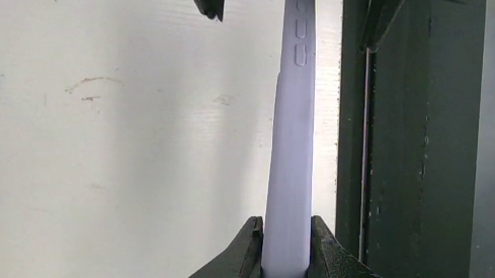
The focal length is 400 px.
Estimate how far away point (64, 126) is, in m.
0.341
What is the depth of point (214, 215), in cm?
37.4
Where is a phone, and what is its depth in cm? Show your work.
Pixel: (286, 223)
Endpoints: (271, 162), (312, 163)
Span in pixels = sqrt((312 - 271)**2 + (163 - 162)**2) = 41 px
True span ~ 1.2 cm
Depth = focal length * true span / span in pixels = 400 * 1.2 / 41 = 11.7 cm
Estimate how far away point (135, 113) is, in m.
0.353
